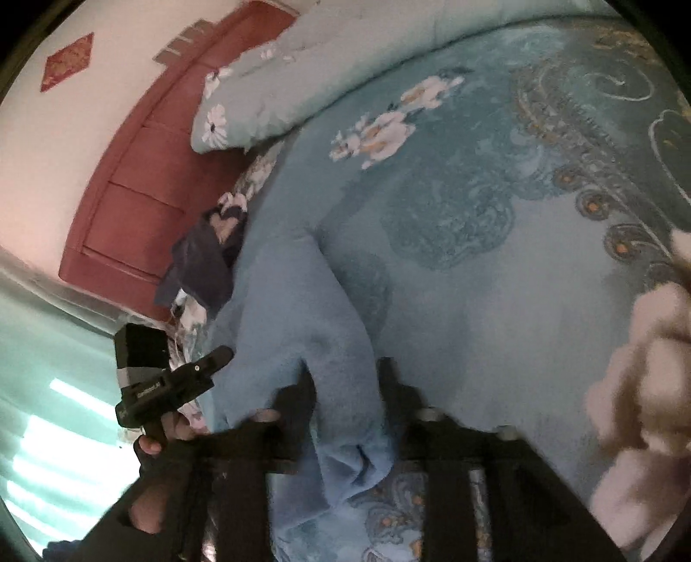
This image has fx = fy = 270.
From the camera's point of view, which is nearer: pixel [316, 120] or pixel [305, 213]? pixel [305, 213]
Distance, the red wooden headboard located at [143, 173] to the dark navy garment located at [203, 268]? 26.4 inches
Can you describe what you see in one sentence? I see a bed with a blue patterned bedspread and a red wooden headboard, with a blue cloth lying on it and a second black gripper device held by a hand at the left.
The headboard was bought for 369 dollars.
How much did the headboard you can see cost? The headboard cost 369 dollars.
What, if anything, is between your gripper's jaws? A piece of soft blue cloth is between my jaws.
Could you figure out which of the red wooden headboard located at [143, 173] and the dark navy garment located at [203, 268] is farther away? the red wooden headboard
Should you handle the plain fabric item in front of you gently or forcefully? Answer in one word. Gently
